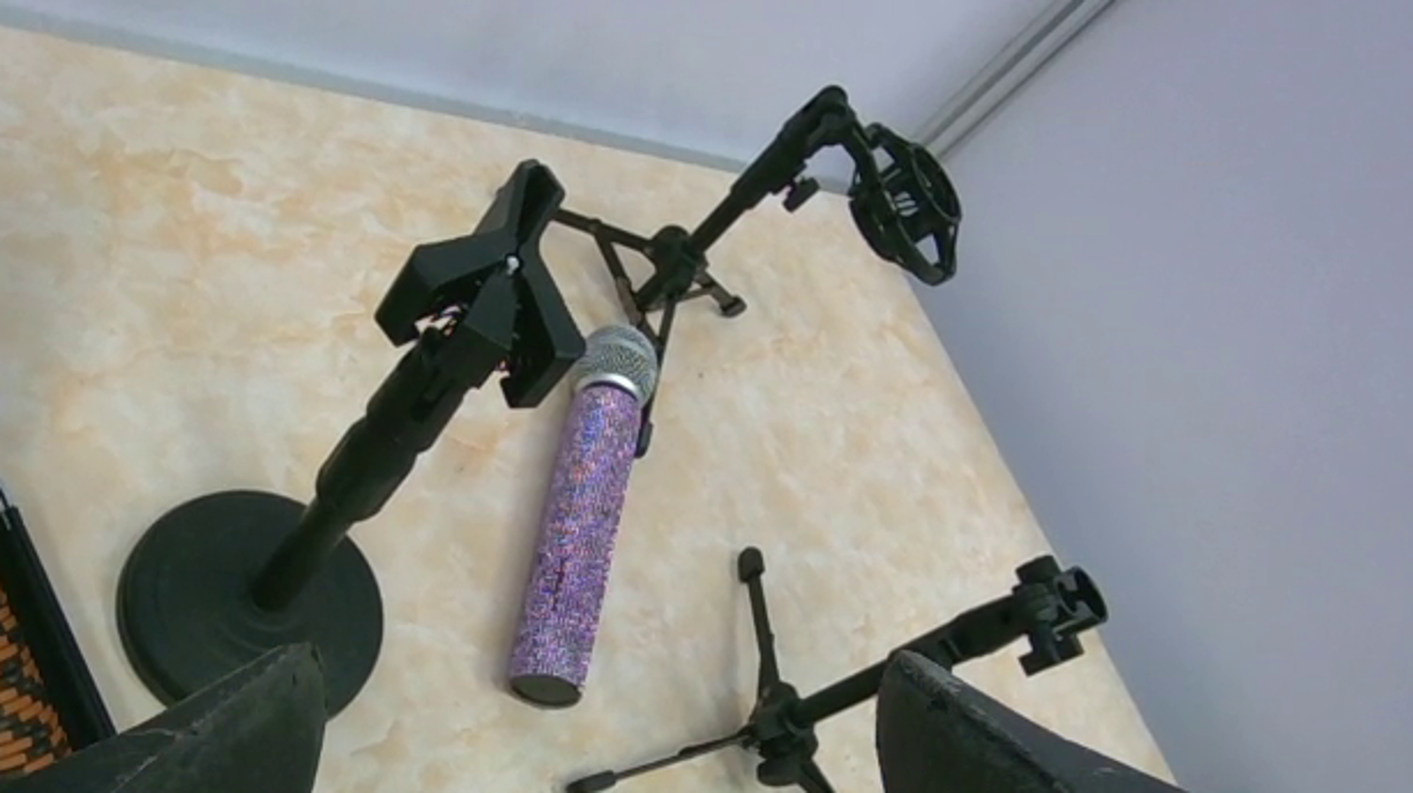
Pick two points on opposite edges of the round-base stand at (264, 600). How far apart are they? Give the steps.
Actual span ≈ 10.7 cm
Opposite edges: (118, 592), (380, 607)
Apparent span = √((380 - 118)² + (607 - 592)²) = 262 px
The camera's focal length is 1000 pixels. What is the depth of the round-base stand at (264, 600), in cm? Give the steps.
Depth = focal length × actual span / apparent span = 1000 × 10.7 / 262 = 40.8 cm
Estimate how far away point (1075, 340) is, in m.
0.882
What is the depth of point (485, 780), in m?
0.452
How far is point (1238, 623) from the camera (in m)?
0.807
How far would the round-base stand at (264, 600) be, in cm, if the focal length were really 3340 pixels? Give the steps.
Depth = focal length × actual span / apparent span = 3340 × 10.7 / 262 = 136.4 cm
